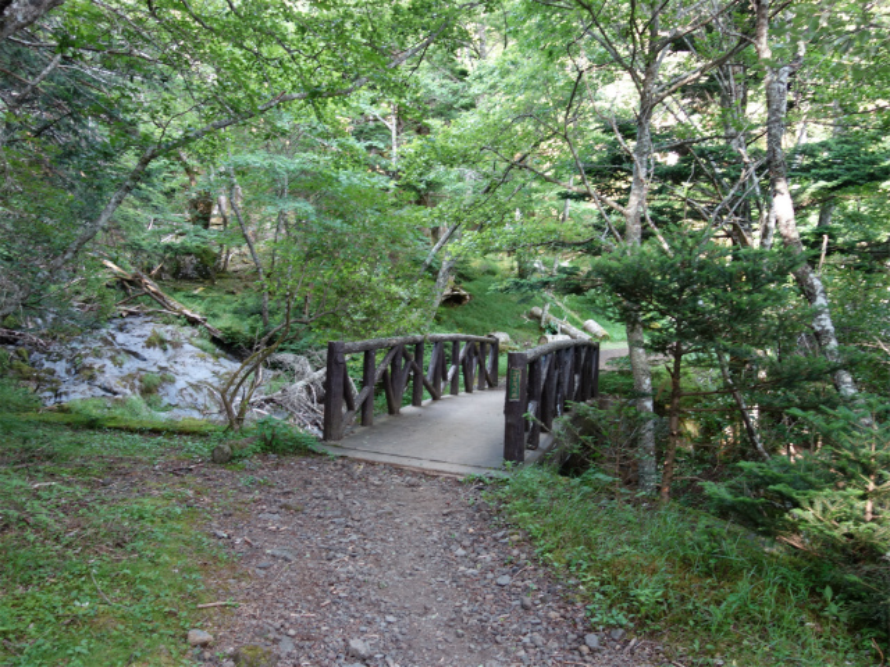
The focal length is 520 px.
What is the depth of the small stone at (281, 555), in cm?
339.5
